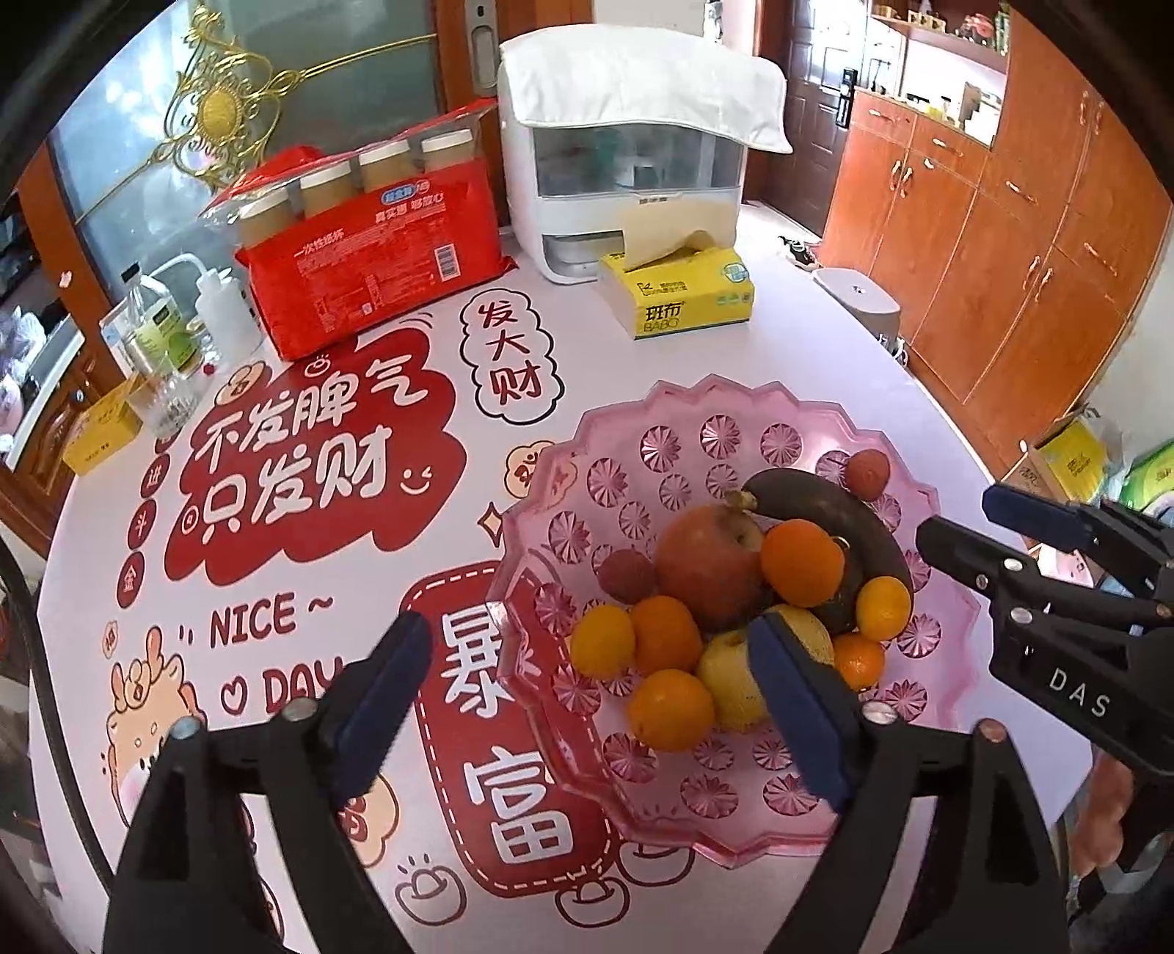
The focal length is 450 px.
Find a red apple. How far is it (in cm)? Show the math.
Location: (706, 555)
Edges: (707, 506), (710, 632)
Size in the image = sqrt((710 - 707)**2 + (632 - 506)**2) = 126 px
Actual size ~ 6.7 cm
Distance = focal length * actual size / size in the image = 450 * 6.7 / 126 = 23.9 cm
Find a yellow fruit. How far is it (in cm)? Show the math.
Location: (605, 637)
Edges: (569, 642), (635, 642)
Size in the image = 635 - 569 = 66 px
Actual size ~ 3.1 cm
Distance = focal length * actual size / size in the image = 450 * 3.1 / 66 = 21.1 cm
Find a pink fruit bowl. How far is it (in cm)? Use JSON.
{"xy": [731, 800], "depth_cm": 16.5}
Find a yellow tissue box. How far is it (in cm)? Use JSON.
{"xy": [690, 289], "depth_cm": 37.9}
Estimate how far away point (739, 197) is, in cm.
40.4
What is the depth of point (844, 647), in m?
0.198
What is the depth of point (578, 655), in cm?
20.1
